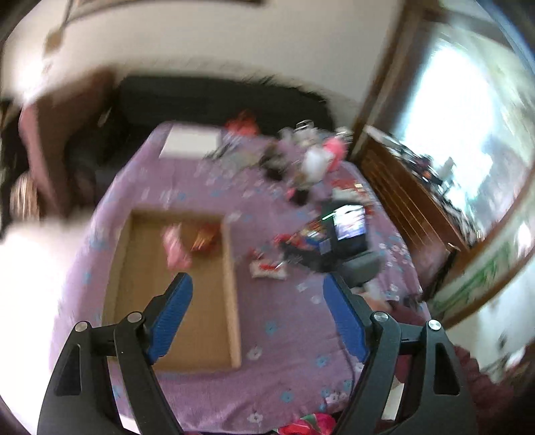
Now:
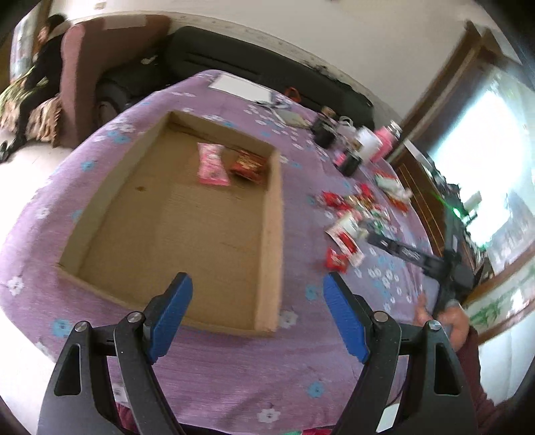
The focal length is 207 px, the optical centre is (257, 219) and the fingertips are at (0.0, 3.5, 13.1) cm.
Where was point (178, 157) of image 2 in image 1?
[150, 250]
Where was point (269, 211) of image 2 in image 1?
[226, 277]
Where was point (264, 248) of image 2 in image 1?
[227, 307]
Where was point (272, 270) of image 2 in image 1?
[234, 323]
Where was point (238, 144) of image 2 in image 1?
[193, 218]
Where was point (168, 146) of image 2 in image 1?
[139, 241]
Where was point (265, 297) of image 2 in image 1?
[233, 344]
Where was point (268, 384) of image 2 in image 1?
[250, 398]
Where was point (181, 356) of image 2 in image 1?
[187, 390]
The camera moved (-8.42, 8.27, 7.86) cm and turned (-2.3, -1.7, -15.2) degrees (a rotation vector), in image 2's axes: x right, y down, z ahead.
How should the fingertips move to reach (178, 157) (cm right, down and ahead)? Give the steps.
Same point in image 1: (150, 250)
Lens distortion: too large to triangulate
Estimated depth ≈ 28.4 cm
Right of the camera ≈ -11.8 cm
Down from the camera ≈ -9.4 cm
From the fingertips = (right, down, depth) − fingertips = (-11.8, -9.4, 28.4) − (0.0, 3.5, 13.1) = (-11.8, -12.9, 15.3) cm
Between the fingers? no
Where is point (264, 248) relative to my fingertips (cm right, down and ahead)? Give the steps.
Same point in image 1: (227, 307)
Lens distortion: too large to triangulate
Estimated depth ≈ 24.8 cm
Right of the camera = (x − centre x) × depth / focal length = (264 − 257) × 24.8 / 207 = 0.8 cm
Down from the camera = (y − centre y) × depth / focal length = (248 − 219) × 24.8 / 207 = 3.5 cm
From the fingertips = (right, down, depth) − fingertips = (0.8, 3.5, 24.8) − (0.0, 3.5, 13.1) = (0.8, 0.0, 11.7) cm
Between the fingers? no
